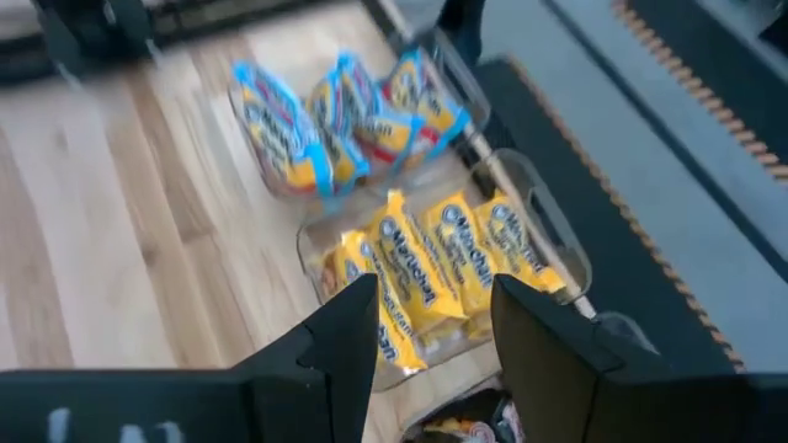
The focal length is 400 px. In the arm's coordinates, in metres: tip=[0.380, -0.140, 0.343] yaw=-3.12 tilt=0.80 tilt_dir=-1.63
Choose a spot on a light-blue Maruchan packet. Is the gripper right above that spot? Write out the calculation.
Light-blue Maruchan packet: at (277, 123)
Where the gripper would land: (380, 382)
Gap right in the image ≈ -0.115 m
Gap up in the image ≈ 0.230 m
Image right, in the arm's axes = (cos(yaw), sin(yaw)) = (cos(-3.12), sin(-3.12)) = (-1.000, -0.022)
Image up, in the arm's axes = (-sin(yaw), cos(yaw)) = (0.022, -1.000)
Move = gap right × image right + gap up × image up = -0.115 × (-1.000, -0.022) + 0.230 × (0.022, -1.000) = (0.120, -0.227) m
New position = tip + move = (0.380, -0.140) + (0.120, -0.227) = (0.500, -0.367) m
Distance to move = √(0.120² + (-0.227)²) = 0.257 m
Lined up (within 0.02 m)? 0.257 ≥ 0.02, so no
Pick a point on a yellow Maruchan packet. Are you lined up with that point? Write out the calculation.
Yellow Maruchan packet: at (521, 260)
Where the gripper would land: (380, 382)
Gap right in the image ≈ 0.143 m
Gap up in the image ≈ 0.118 m
Image right, in the arm's axes = (cos(yaw), sin(yaw)) = (cos(-3.12), sin(-3.12)) = (-1.000, -0.022)
Image up, in the arm's axes = (-sin(yaw), cos(yaw)) = (0.022, -1.000)
Move = gap right × image right + gap up × image up = 0.143 × (-1.000, -0.022) + 0.118 × (0.022, -1.000) = (-0.140, -0.121) m
New position = tip + move = (0.380, -0.140) + (-0.140, -0.121) = (0.240, -0.261) m
Distance to move = √((-0.140)² + (-0.121)²) = 0.185 m
Lined up (within 0.02 m)? 0.185 ≥ 0.02, so no
